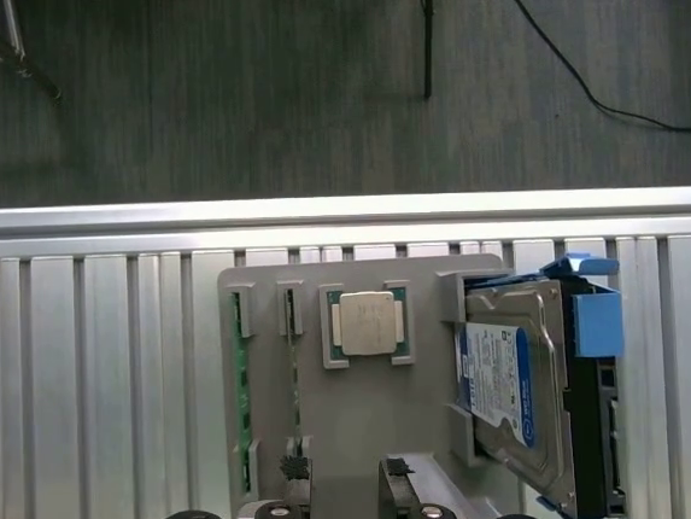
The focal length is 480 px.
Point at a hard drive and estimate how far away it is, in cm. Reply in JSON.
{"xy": [504, 386], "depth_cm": 25.5}
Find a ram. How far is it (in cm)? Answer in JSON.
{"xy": [293, 386], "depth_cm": 33.8}
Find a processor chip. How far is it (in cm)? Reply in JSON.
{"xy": [367, 325], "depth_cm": 32.9}
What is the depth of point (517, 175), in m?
1.210
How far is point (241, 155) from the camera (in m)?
1.188
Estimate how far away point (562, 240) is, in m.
0.357
